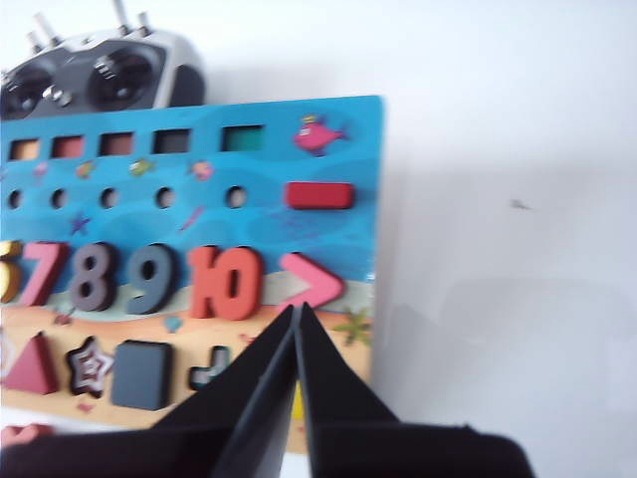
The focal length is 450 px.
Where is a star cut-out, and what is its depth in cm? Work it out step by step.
Position in the image: (90, 363)
Endpoints: (76, 395), (96, 340)
Apparent span = √((96 − 76)² + (395 − 340)²) = 59 px
Actual span ≈ 3.3 cm
Depth = focal length × actual span / apparent span = 450 × 3.3 / 59 = 25.2 cm
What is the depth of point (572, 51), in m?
0.285
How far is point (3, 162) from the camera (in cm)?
29.6
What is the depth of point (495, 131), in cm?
27.6
